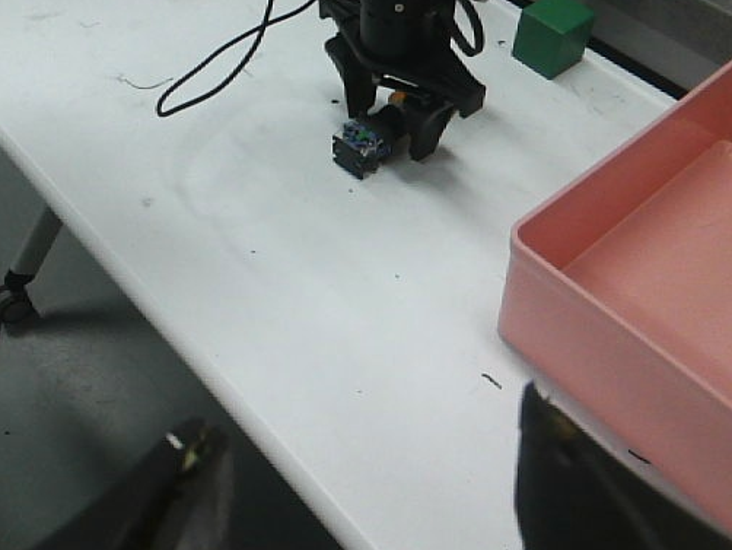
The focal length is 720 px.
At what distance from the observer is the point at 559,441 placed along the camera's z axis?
98mm

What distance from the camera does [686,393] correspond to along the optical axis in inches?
14.79

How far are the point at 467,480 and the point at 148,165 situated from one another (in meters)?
0.34

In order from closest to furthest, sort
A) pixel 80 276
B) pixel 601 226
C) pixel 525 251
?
pixel 525 251, pixel 601 226, pixel 80 276

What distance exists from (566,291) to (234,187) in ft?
0.92

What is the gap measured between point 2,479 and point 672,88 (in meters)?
1.11

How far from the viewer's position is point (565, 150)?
0.61 meters

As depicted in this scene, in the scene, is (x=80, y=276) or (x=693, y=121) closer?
(x=693, y=121)

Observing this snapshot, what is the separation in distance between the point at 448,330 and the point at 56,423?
951 millimetres

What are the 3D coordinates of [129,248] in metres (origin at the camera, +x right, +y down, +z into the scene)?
(-0.172, -0.019, 0.520)

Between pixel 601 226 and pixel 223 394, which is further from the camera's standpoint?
pixel 601 226

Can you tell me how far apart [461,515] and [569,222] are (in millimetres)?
199

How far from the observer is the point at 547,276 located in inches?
15.95

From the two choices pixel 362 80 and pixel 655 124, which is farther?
pixel 362 80

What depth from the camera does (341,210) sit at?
0.56 m

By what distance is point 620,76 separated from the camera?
665 millimetres

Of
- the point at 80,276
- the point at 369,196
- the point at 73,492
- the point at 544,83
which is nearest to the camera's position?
the point at 369,196

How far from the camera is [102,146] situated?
1.899 ft

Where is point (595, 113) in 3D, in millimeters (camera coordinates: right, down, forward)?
(202, -142, 636)

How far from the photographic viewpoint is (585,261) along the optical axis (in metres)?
0.53

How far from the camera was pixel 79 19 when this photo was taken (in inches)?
26.58

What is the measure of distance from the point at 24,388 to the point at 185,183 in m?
0.87

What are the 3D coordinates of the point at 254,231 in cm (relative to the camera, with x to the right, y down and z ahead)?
(-8.4, -3.3, 53.7)
